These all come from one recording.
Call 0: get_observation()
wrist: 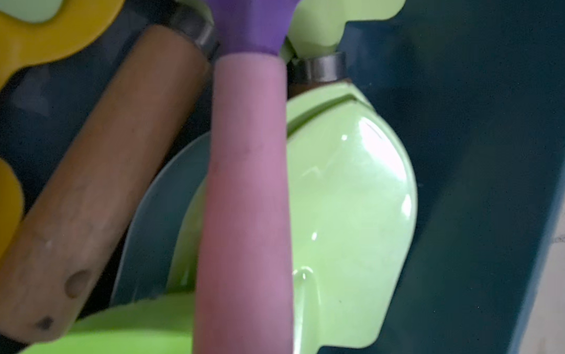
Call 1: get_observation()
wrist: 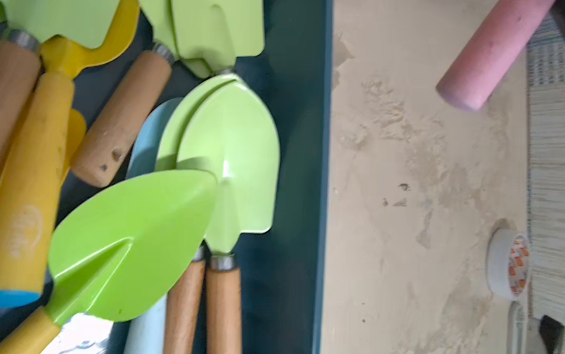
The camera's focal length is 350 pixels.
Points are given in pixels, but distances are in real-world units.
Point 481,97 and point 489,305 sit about 0.478 metres from each other.
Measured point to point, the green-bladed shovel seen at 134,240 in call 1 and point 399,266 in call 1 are 0.309 metres apart.
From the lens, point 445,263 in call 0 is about 0.135 metres away.
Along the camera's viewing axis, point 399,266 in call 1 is 0.417 metres out.
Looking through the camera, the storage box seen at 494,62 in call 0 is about 0.118 metres away.
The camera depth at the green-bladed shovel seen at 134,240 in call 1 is 0.202 metres.
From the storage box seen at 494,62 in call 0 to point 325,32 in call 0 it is 0.054 metres.
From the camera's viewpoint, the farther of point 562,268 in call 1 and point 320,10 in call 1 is point 562,268 in call 1.
